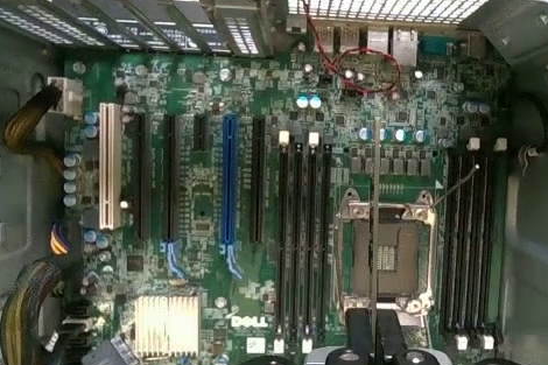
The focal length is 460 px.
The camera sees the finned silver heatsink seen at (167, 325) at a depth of 33.5 cm.
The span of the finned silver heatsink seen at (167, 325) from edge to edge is 4.7 cm.
